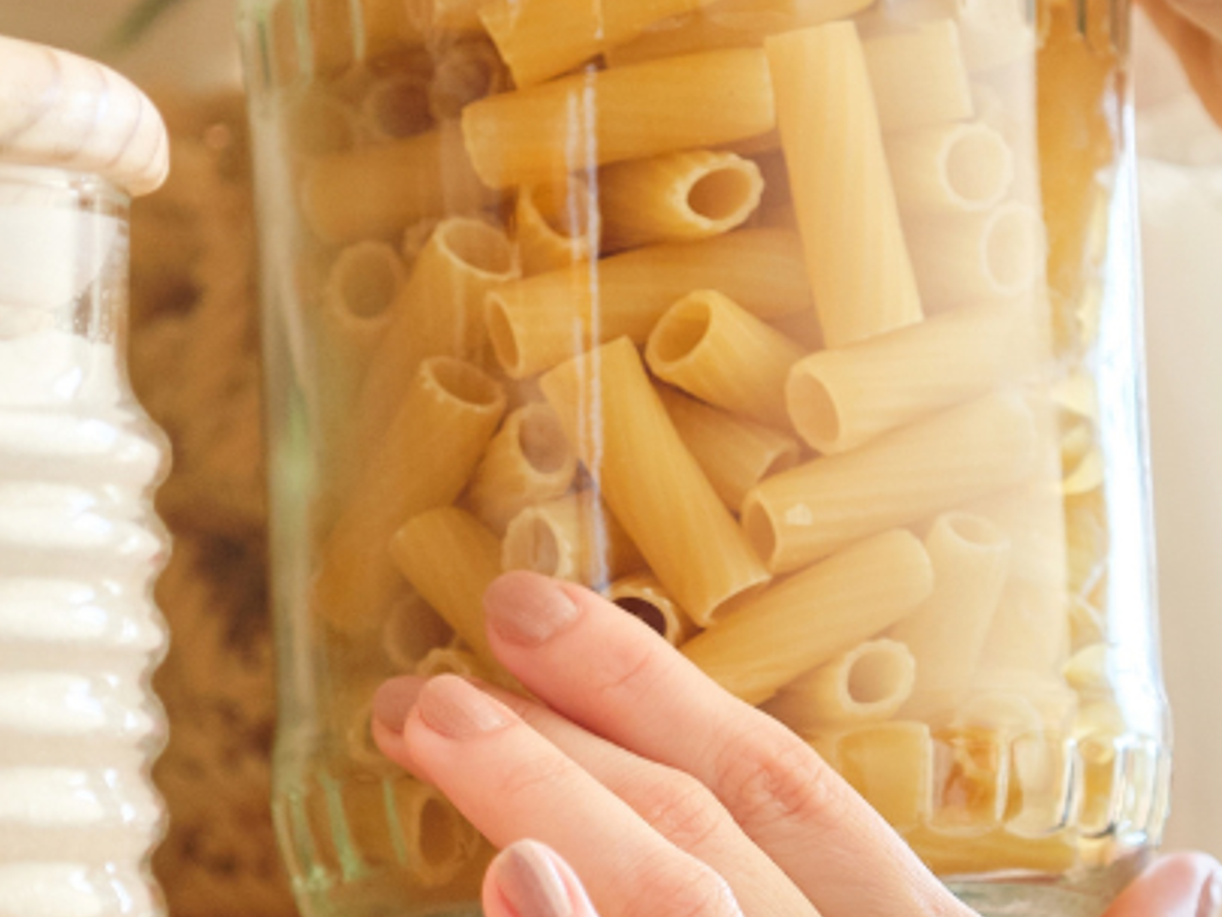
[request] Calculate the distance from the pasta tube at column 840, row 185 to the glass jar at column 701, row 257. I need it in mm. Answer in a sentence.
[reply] The estimated distance from the glass jar at column 701, row 257 to the pasta tube at column 840, row 185 is 22mm.
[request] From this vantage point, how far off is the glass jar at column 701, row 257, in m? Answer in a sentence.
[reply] From the viewpoint of this photo, the glass jar at column 701, row 257 is 0.624m away.
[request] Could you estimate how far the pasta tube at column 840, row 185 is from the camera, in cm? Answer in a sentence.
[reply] The camera is separated from the pasta tube at column 840, row 185 by 62.3cm.
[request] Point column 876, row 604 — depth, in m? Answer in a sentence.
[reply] From the lens, point column 876, row 604 is about 0.623m away.
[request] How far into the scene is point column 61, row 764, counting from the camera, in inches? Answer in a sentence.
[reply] Along the camera's viewing axis, point column 61, row 764 is 22.2in out.
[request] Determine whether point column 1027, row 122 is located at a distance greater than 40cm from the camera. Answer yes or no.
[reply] Yes.
